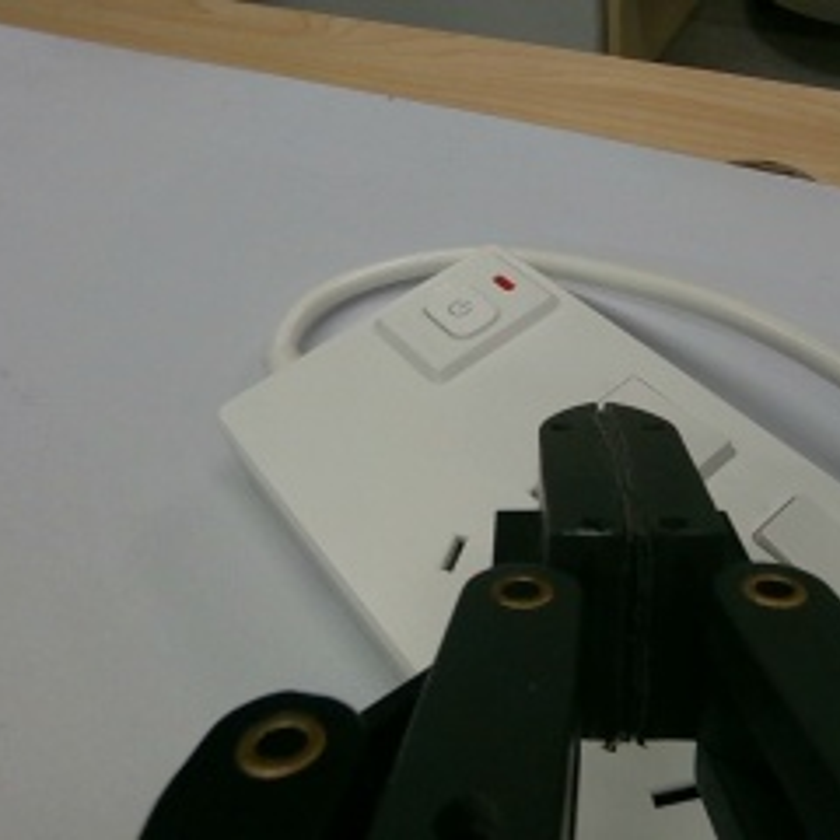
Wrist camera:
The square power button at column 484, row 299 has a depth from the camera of 19 cm.
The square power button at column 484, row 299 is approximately 4 cm in width.
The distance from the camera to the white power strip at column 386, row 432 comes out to 17 cm.
